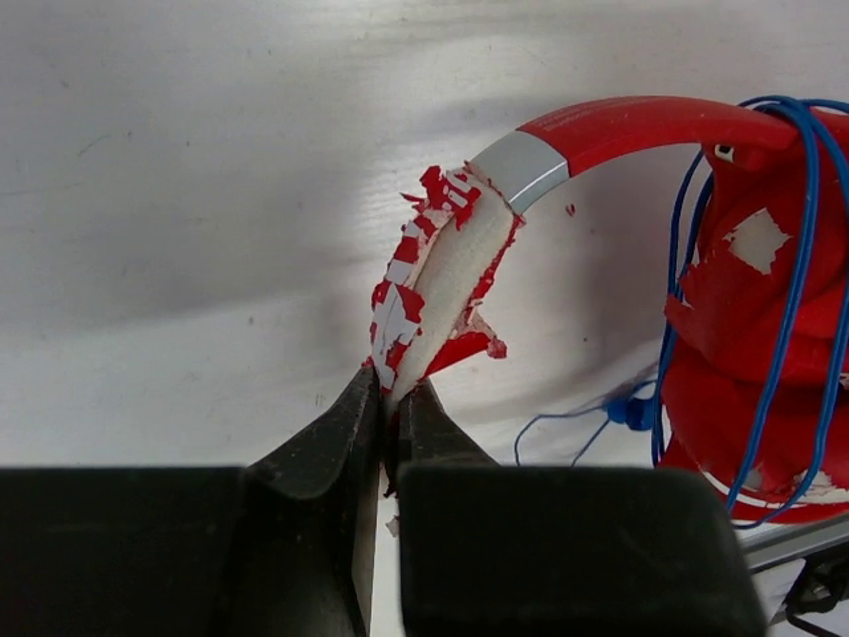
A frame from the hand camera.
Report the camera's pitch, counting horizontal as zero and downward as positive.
57°.

